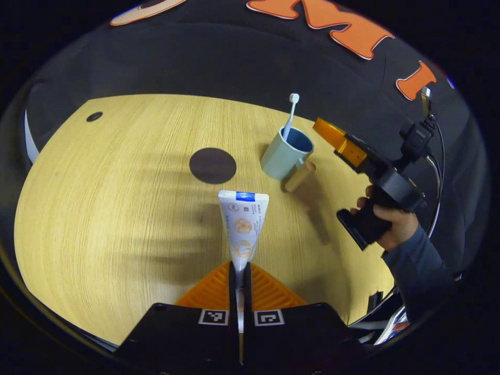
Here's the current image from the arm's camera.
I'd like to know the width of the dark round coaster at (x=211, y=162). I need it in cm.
9.4cm

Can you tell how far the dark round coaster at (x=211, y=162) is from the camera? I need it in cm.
33.5cm

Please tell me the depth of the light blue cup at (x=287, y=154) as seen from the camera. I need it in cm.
28.9cm

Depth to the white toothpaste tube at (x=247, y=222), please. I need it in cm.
12.7cm

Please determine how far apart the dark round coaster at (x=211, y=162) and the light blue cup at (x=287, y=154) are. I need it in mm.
150mm

